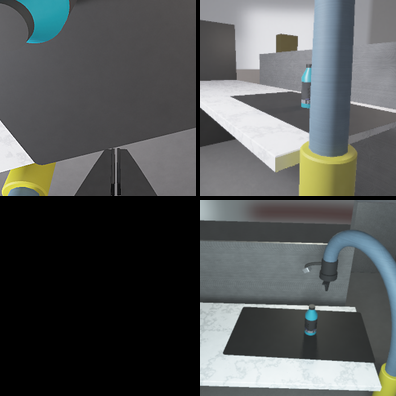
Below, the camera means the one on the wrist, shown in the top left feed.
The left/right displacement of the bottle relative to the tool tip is 2.3 inches to the left.
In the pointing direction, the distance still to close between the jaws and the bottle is 3.1 inches.
